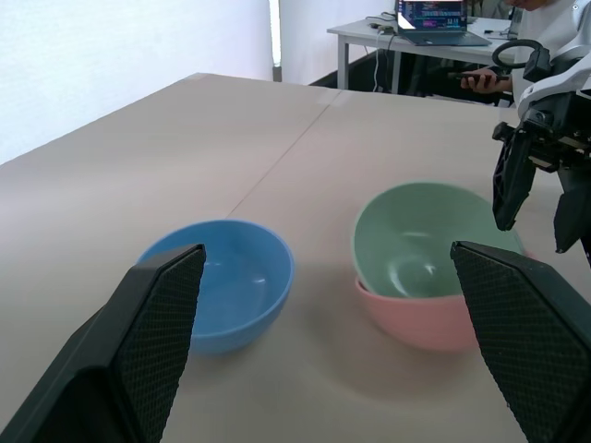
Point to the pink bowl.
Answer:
(434, 311)

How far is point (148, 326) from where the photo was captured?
2.60 inches

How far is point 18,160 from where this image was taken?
0.59 m

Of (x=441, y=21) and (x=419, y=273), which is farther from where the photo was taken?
(x=441, y=21)

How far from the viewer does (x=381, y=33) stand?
56.01 inches

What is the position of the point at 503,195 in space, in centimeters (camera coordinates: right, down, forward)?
(15.6, -2.1, 27.2)

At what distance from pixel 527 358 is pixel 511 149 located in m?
0.25

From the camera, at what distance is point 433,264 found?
0.33 meters

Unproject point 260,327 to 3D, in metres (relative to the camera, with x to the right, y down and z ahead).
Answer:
(-0.026, 0.077, 0.269)

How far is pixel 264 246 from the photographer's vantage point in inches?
12.95

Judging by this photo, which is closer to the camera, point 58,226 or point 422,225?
point 422,225

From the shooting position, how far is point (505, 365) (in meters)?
0.08

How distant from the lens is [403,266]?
13.00 inches

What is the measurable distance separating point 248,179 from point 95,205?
205mm

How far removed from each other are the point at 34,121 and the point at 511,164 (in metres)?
0.83

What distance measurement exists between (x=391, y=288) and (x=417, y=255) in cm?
4.4

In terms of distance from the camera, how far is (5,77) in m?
0.66

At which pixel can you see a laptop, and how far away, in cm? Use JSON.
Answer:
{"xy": [432, 16], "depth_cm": 139.8}

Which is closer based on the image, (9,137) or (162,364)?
(162,364)
